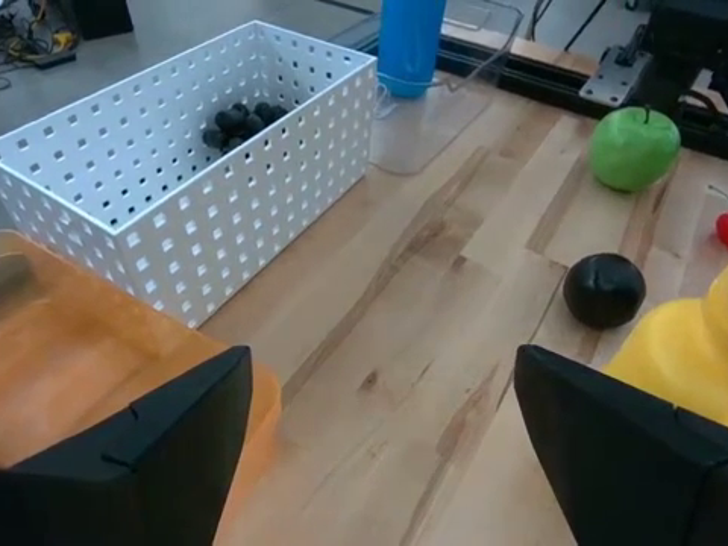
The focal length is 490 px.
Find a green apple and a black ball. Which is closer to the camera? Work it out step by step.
Green apple: at (636, 141), depth ≈ 46.8 cm
Black ball: at (602, 281), depth ≈ 36.3 cm
Comparison: 36.3 < 46.8
Closer: black ball
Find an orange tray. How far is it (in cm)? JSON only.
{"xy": [37, 348], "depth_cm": 35.7}
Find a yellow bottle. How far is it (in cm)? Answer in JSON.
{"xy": [721, 351], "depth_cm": 19.3}
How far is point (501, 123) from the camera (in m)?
0.595
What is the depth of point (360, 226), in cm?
46.0
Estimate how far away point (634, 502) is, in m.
0.071
